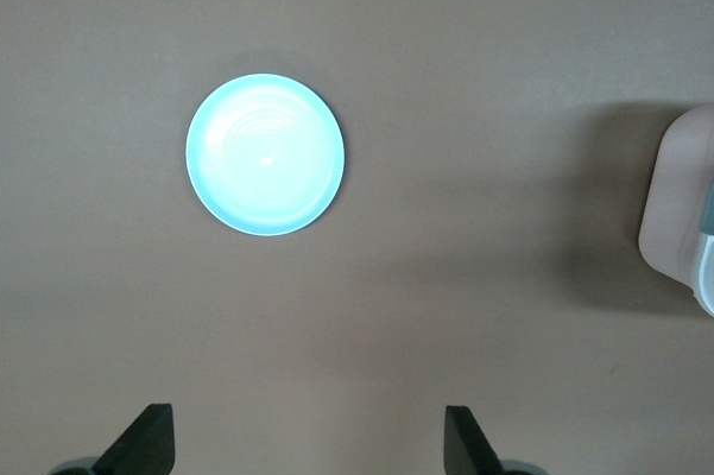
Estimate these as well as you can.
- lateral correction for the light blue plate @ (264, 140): Left
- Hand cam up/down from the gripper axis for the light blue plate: Up
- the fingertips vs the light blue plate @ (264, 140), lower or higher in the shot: Lower
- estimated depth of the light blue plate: 54.3 centimetres
